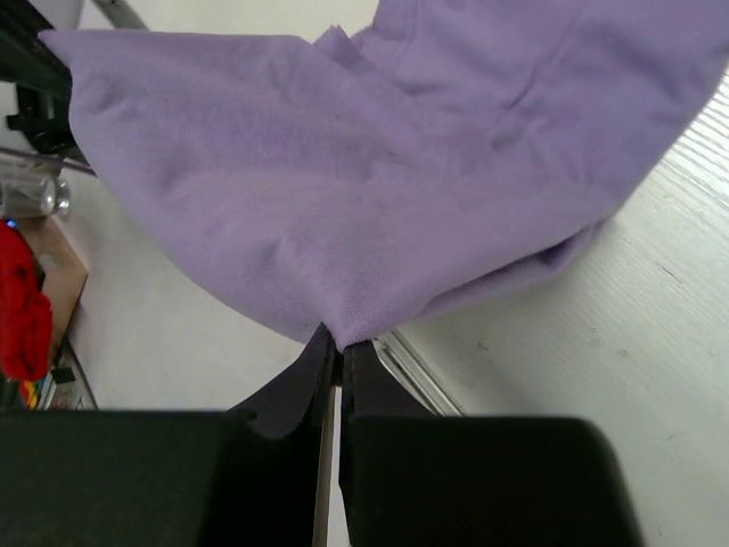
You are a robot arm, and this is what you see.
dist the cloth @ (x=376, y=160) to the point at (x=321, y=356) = 19cm
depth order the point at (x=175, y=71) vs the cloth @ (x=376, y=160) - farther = the cloth @ (x=376, y=160)
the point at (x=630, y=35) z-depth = 25cm
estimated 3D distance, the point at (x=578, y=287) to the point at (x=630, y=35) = 14cm
